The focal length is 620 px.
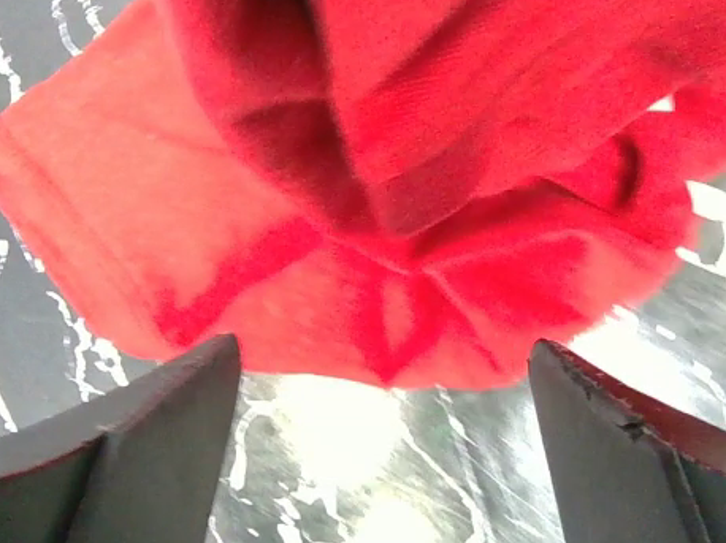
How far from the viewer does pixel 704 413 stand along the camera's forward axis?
0.777ft

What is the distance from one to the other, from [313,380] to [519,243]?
0.106m

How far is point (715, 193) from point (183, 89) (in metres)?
0.225

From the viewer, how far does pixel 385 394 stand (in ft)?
0.863

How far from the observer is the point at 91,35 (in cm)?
28.7

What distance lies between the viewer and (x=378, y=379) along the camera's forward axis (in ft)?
0.858

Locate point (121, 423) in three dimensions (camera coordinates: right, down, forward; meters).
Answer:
(-0.036, 0.023, 0.093)

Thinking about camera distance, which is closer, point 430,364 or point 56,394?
point 430,364

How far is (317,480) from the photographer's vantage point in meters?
0.270

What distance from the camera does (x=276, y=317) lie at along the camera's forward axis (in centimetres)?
26.5

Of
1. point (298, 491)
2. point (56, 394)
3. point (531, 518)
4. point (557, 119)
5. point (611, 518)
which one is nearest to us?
point (611, 518)

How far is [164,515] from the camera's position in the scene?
10.4cm

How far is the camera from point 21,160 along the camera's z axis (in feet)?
0.962

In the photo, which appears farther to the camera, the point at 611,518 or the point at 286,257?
the point at 286,257

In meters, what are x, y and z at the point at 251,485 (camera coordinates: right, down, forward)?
(-0.050, 0.096, 0.276)

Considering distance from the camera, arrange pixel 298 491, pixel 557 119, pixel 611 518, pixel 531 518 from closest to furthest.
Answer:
1. pixel 611 518
2. pixel 557 119
3. pixel 531 518
4. pixel 298 491

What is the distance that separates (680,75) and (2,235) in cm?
30.3

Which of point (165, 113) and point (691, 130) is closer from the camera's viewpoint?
point (691, 130)

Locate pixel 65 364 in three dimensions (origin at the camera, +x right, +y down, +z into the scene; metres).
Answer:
(-0.139, 0.044, 0.294)

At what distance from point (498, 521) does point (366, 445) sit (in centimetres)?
6.4

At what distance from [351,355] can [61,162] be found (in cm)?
16.1

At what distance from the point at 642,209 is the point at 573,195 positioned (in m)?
0.028

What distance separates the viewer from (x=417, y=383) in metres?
0.259
